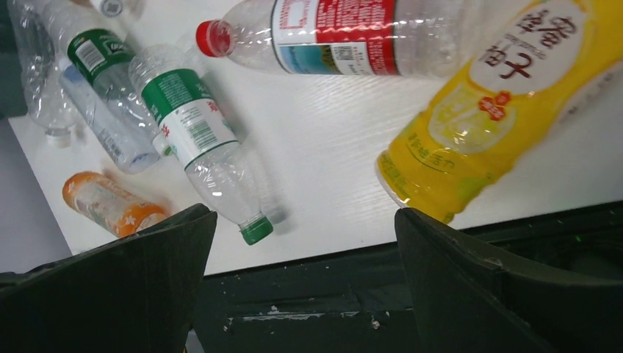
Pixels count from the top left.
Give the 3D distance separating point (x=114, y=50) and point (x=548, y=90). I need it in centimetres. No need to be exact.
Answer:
42 centimetres.
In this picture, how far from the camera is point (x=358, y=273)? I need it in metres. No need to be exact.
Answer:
0.32 metres.
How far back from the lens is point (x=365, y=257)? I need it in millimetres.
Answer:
314 millimetres.
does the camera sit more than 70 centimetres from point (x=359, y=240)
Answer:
No.
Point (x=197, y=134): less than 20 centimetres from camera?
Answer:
No.
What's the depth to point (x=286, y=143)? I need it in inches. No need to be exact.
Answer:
13 inches.
